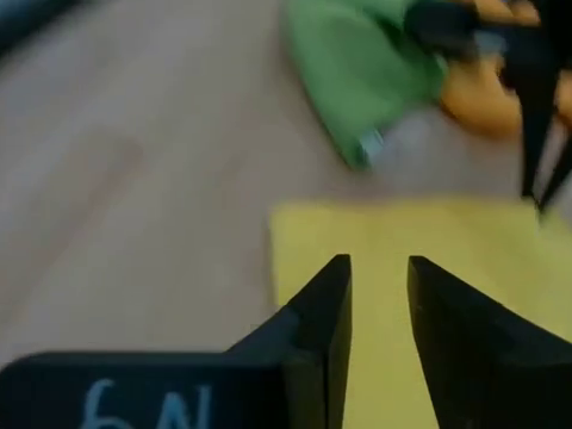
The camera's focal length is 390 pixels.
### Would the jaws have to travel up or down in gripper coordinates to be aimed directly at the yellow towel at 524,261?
down

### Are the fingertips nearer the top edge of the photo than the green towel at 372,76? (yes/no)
no

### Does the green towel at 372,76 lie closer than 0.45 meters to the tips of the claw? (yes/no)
yes

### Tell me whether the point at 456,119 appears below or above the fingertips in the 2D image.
above

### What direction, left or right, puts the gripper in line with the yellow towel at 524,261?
right

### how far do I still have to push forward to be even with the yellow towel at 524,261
127 millimeters

